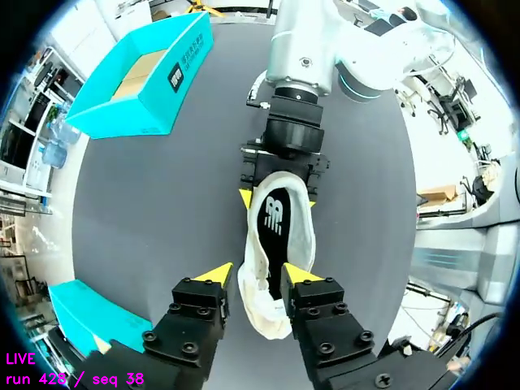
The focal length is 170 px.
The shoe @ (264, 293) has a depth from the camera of 22.1 centimetres.
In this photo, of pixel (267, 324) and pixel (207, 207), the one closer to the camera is pixel (267, 324).
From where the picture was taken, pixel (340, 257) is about 30.6 centimetres away.
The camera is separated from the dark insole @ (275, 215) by 26.9 centimetres.
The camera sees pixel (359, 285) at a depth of 30.0 centimetres.
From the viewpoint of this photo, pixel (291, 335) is 27.6 centimetres away.
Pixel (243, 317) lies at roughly 27.9 centimetres from the camera.
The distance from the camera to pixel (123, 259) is 27.3 centimetres.
